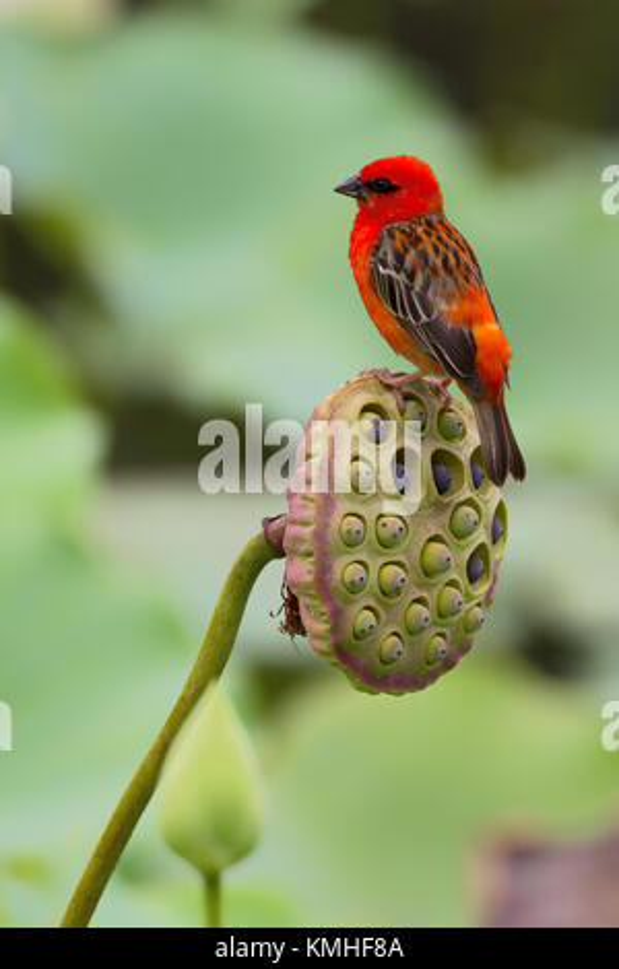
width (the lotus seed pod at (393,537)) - 0.097 m.
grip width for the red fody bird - 0.042 m.
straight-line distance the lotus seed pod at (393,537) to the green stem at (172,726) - 0.091 m.
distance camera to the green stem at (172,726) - 0.749 m.
